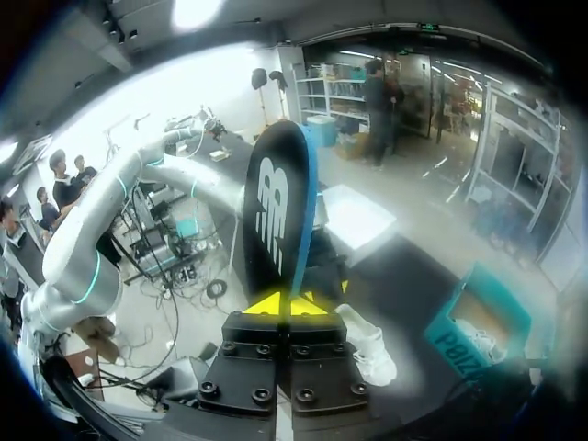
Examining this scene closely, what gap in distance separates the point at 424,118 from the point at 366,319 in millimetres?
5668

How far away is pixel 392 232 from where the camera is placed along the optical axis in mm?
756

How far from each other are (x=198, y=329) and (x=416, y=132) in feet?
20.492

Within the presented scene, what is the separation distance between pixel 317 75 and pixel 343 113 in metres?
1.519

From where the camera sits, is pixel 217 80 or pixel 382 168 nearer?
pixel 382 168

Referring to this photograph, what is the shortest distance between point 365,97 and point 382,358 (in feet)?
11.730

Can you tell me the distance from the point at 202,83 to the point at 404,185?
14.042 feet

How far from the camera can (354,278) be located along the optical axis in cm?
66.5

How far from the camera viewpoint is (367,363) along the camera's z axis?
38.4 centimetres

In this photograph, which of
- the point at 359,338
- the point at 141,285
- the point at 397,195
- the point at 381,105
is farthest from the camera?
the point at 381,105

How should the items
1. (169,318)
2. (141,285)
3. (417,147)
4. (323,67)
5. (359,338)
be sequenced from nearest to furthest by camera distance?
(359,338), (169,318), (141,285), (323,67), (417,147)

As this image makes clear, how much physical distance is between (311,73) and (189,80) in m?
3.046

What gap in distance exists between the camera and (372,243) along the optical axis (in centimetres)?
69.1

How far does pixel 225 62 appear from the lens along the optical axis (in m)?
2.996

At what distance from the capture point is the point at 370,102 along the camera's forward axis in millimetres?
2617

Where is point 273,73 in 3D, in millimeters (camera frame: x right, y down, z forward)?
(-356, -3642, 3719)

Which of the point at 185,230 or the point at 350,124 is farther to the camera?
the point at 350,124

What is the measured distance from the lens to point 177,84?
2.695 m

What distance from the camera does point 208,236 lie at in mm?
2110

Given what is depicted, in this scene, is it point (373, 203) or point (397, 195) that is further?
point (397, 195)

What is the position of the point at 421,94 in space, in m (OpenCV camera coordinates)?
(3.517, -3.392, 3.343)

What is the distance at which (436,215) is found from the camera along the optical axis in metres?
1.867

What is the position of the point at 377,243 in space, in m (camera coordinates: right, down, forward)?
(0.358, 0.085, 0.718)
